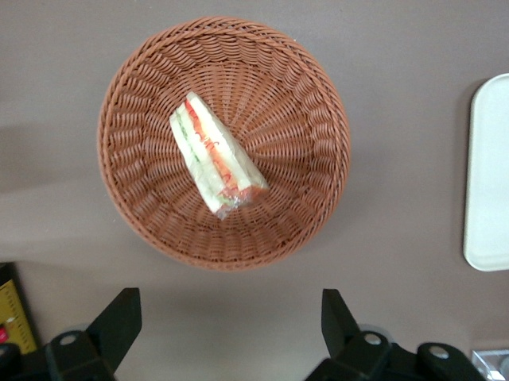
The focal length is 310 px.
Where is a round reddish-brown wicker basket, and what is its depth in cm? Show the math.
Pixel: (318, 111)
Opposite edges: (133, 53), (314, 234)
Apparent size = sqrt((314 - 133)^2 + (234 - 53)^2) = 256 px
Real size ≈ 28.8 cm
Depth = focal length * real size / apparent size = 310 * 28.8 / 256 = 34.9 cm
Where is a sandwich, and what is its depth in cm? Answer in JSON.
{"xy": [215, 155], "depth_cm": 30.9}
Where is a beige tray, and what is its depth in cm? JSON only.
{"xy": [489, 175], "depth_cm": 40.8}
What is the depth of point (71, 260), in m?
0.464
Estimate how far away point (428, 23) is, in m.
0.361
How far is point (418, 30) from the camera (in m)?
0.364
